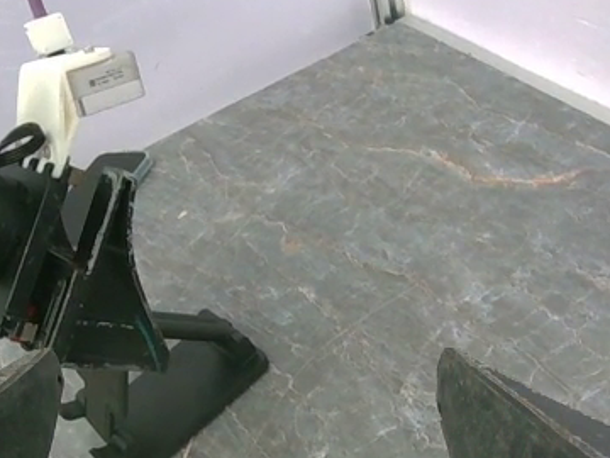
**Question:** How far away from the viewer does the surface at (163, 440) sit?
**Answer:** About 40.8cm

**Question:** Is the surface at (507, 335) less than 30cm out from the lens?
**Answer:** No

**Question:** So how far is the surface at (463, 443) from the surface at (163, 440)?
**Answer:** About 31.4cm

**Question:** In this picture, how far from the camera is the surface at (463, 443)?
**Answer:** About 13.3cm

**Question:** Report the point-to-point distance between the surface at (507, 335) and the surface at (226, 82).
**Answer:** About 51.0cm

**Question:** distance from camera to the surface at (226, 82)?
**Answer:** About 80.9cm

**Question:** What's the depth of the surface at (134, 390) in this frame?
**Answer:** About 44.2cm

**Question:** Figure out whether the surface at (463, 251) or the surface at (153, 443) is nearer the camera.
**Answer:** The surface at (153, 443)

